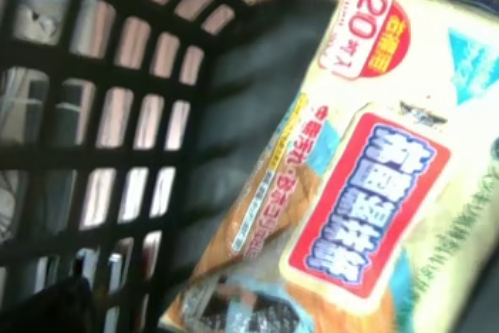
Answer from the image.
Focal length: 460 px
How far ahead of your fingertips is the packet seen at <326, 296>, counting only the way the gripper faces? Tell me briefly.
Still 8.7cm.
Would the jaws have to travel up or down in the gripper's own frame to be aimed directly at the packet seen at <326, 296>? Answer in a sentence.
The gripper should go down.
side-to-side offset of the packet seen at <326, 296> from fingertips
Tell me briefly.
Around 0.6cm right.
